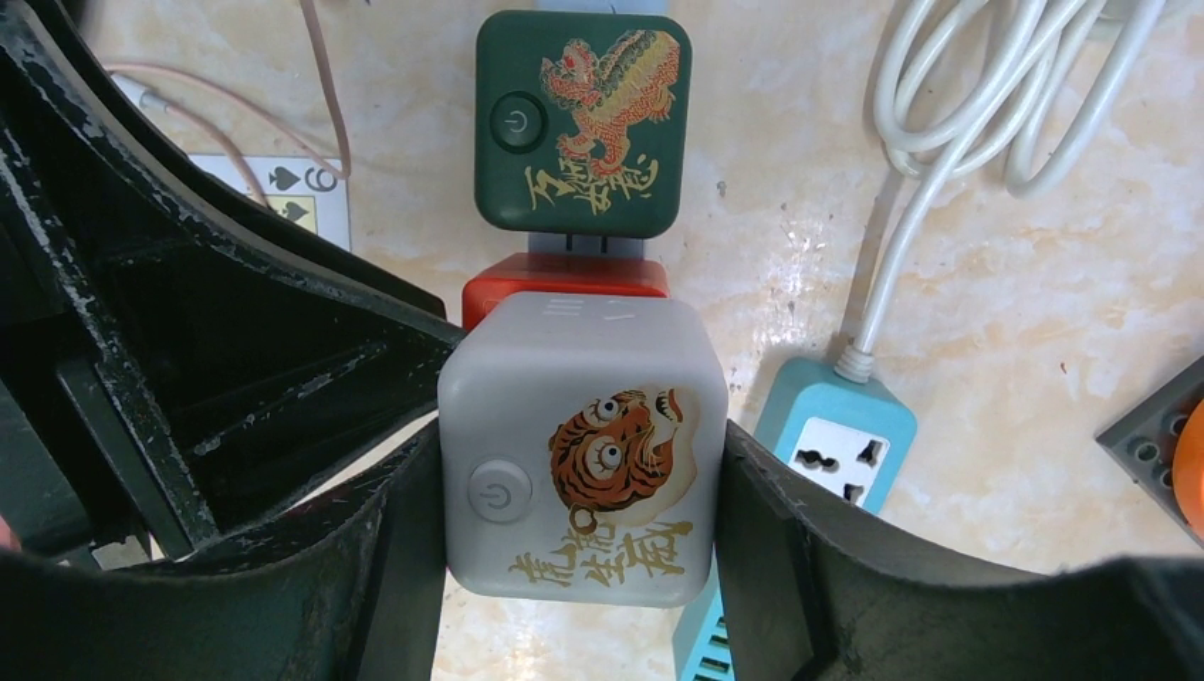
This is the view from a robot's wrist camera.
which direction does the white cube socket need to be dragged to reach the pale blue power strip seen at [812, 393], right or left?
Right.
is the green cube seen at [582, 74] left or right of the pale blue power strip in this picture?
Left.
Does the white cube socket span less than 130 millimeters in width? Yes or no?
Yes.
